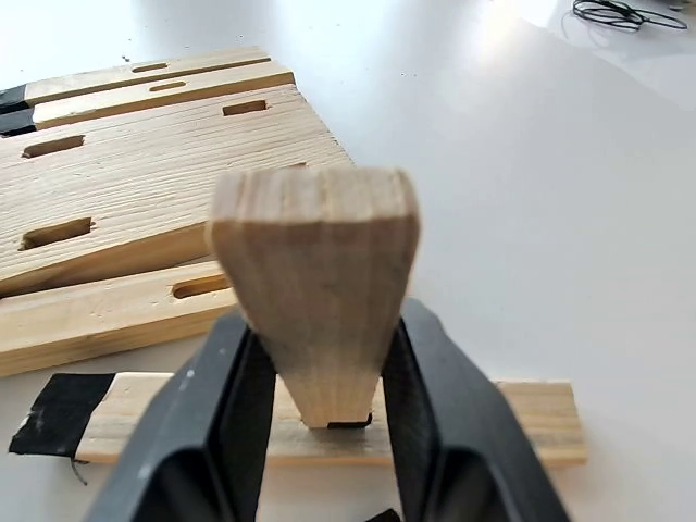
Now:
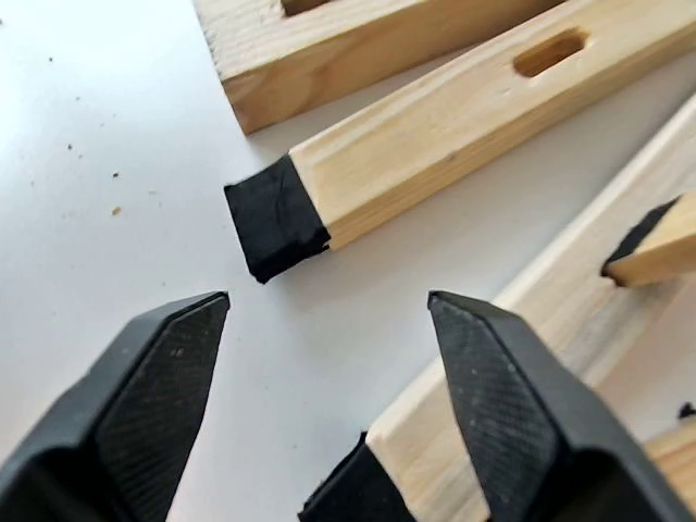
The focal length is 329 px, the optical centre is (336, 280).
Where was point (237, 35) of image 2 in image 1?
out of view
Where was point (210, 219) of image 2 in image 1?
out of view
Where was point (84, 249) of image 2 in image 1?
out of view
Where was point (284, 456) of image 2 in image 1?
out of view
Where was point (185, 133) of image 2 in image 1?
out of view
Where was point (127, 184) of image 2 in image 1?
out of view
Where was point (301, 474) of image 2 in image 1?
out of view
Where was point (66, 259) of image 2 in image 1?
out of view
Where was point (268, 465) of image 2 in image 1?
out of view
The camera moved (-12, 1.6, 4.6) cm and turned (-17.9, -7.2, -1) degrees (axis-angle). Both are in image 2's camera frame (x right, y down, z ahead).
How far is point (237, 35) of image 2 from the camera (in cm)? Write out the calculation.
Match in image 1: out of view, so can't triangulate
Depth by eye ≈ 12.8 cm
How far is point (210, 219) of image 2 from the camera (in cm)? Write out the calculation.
Match in image 1: out of view, so can't triangulate
Depth by eye ≈ 13.8 cm
